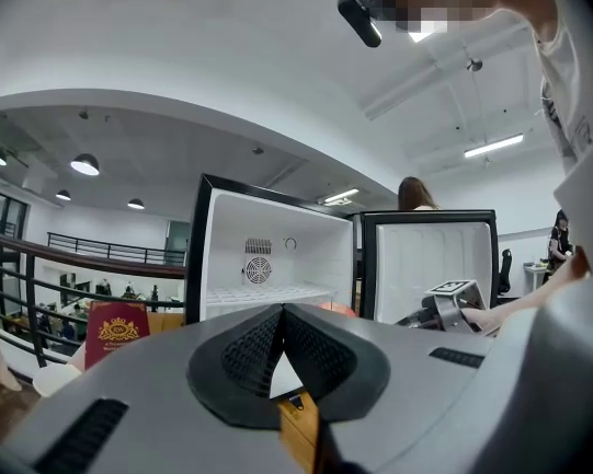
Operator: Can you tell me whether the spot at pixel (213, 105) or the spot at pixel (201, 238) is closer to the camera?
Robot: Of the spot at pixel (213, 105) and the spot at pixel (201, 238), nearest the camera position is the spot at pixel (201, 238).
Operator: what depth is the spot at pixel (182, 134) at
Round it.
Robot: Relative to the camera, the spot at pixel (182, 134) sits at a depth of 211 centimetres.
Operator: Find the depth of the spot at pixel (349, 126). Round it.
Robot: Seen from the camera, the spot at pixel (349, 126) lies at a depth of 199 centimetres.
